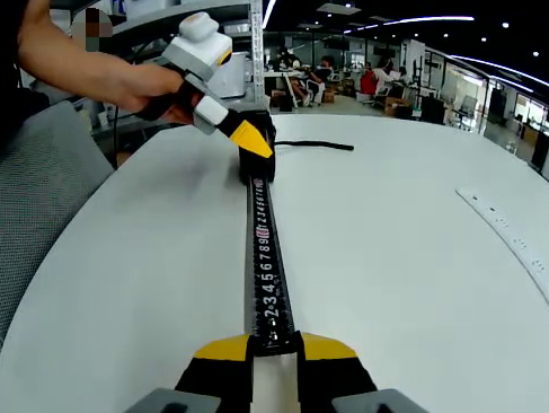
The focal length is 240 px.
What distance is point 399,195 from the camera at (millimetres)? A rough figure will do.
272 mm
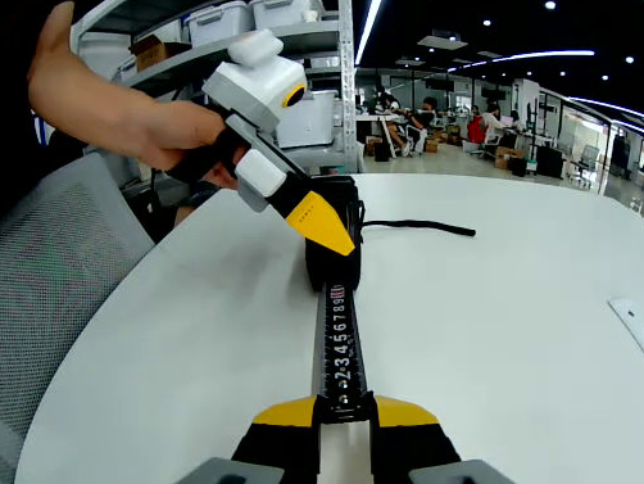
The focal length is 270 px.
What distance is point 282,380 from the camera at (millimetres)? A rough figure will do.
153 mm
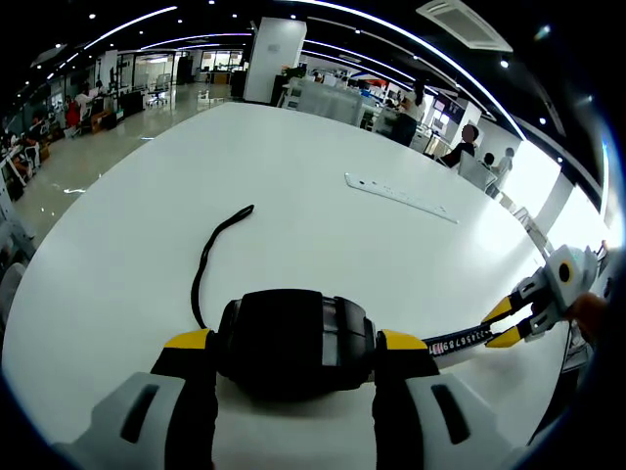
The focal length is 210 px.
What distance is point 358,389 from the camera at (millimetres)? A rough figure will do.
127 mm
